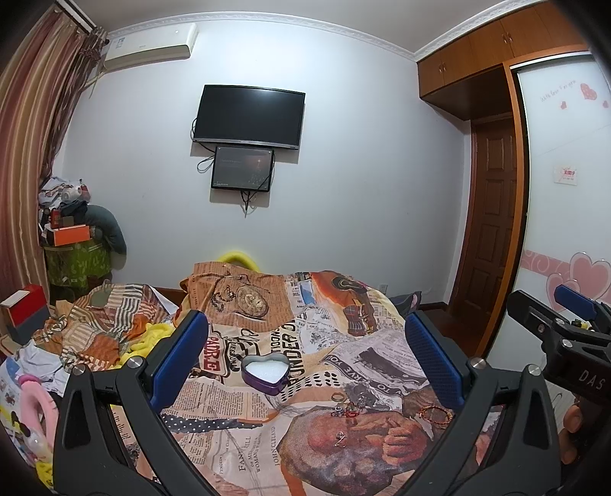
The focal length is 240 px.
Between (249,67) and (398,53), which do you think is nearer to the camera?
(249,67)

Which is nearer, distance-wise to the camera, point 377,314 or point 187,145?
point 377,314

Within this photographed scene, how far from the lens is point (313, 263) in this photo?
1.739 metres

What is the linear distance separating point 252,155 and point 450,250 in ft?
6.544

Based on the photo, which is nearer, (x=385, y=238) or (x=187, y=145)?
(x=187, y=145)

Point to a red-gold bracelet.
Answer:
(435, 413)

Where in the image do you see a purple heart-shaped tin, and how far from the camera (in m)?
[265,372], 0.408 m

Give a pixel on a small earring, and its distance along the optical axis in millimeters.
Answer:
(339, 437), 227 millimeters

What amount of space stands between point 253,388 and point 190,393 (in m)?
0.123

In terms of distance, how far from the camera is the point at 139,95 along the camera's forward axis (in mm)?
1163

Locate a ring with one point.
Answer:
(336, 397)

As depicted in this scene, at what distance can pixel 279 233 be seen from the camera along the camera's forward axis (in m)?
1.634

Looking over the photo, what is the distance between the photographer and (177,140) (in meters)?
1.334

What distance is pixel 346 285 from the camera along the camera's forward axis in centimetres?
96.5

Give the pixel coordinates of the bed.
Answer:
(267,450)

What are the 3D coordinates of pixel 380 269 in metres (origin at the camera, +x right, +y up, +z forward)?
(0.617, -0.197, 1.883)

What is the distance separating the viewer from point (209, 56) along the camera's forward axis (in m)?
1.221

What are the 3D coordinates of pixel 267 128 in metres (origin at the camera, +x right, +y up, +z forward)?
(-0.259, 0.777, 1.399)

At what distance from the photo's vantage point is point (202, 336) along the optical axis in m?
0.101

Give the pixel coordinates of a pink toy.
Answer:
(32, 408)

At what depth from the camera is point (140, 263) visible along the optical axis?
143.3 cm

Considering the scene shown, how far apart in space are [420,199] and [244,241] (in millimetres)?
1482

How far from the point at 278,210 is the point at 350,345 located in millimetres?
1229
